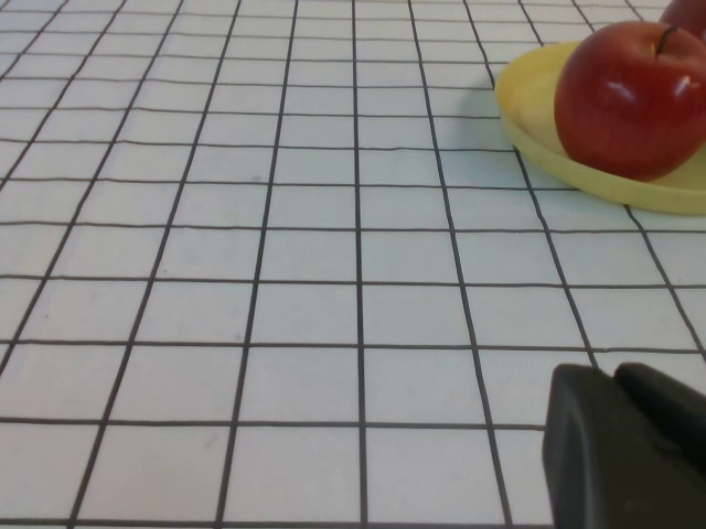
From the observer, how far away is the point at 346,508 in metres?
0.230

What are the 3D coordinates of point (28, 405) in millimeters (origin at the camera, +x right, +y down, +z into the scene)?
(-123, 48, 259)

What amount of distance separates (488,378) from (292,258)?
11.2cm

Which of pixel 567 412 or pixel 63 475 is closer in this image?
pixel 567 412

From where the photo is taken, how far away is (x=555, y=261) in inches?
12.95

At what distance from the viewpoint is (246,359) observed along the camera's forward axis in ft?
0.912

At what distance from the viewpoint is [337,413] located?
0.850ft

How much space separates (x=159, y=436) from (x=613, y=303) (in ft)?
0.674

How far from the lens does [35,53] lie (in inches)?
19.34

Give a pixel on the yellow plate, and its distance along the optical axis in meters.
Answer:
(530,121), 0.423 meters

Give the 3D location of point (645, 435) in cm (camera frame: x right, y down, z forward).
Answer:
(3.7, 2.0, 8.5)

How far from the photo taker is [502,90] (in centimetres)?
42.8

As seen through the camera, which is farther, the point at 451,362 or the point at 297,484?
the point at 451,362

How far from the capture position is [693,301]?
310mm

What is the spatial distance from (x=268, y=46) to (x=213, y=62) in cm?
4.7

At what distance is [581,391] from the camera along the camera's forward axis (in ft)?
0.325

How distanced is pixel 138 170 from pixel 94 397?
162 mm
